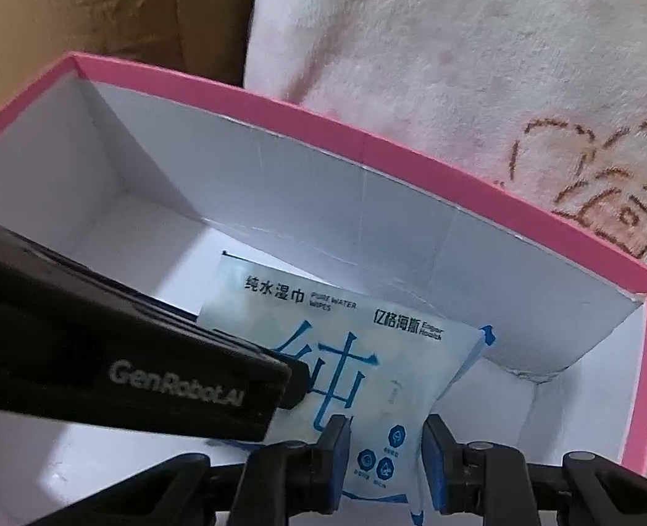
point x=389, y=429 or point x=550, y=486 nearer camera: point x=550, y=486
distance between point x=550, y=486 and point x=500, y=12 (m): 0.144
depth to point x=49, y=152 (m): 0.208
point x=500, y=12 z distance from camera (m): 0.133
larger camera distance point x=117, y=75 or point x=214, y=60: point x=214, y=60
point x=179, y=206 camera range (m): 0.254
